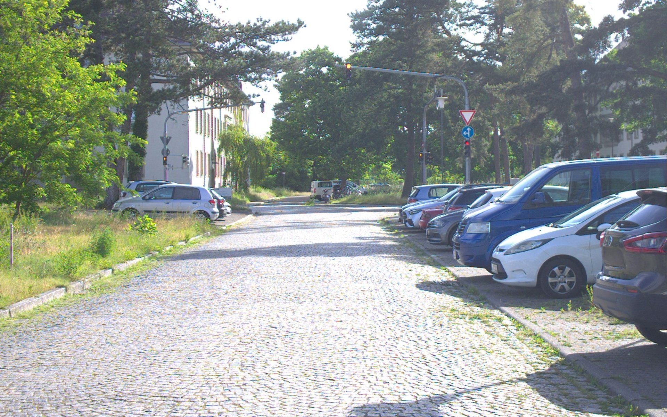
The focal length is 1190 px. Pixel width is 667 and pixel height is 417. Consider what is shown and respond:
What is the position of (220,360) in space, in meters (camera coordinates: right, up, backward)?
(-0.94, -1.32, -10.13)

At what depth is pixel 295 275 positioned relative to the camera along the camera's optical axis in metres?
19.5

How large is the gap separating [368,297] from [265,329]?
385 centimetres

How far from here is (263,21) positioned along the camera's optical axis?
6196 centimetres

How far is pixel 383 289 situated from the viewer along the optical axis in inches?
687

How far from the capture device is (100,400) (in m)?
8.37

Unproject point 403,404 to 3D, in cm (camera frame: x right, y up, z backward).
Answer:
(50, -137, -817)

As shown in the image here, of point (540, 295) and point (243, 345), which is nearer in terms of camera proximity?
point (243, 345)

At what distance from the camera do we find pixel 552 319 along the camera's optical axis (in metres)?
13.9

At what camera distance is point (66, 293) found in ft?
55.6

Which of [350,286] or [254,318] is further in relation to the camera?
[350,286]

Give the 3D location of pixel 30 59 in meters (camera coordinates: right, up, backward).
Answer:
(-10.38, 4.95, -41.08)

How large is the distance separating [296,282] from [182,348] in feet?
24.0

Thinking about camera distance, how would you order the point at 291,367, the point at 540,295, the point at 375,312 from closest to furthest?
the point at 291,367 < the point at 375,312 < the point at 540,295

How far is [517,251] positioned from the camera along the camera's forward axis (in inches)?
658

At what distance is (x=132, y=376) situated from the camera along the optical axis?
30.7 feet

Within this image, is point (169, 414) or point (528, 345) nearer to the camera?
point (169, 414)

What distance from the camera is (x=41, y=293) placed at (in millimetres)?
16228

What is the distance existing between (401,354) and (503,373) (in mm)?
1049

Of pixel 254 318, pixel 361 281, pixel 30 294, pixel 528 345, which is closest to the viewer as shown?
pixel 528 345

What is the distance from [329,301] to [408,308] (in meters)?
1.15

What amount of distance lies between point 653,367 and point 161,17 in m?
51.2

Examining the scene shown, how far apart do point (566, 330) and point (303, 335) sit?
10.0 feet
